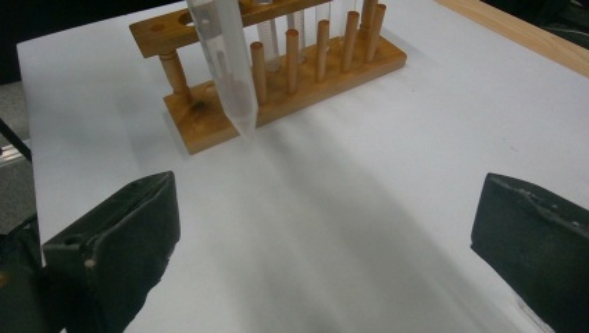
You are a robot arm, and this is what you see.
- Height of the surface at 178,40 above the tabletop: 0.08 metres.
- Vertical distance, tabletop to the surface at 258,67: 0.05 metres.
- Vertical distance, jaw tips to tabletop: 0.10 metres.
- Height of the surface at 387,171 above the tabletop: 0.00 metres.
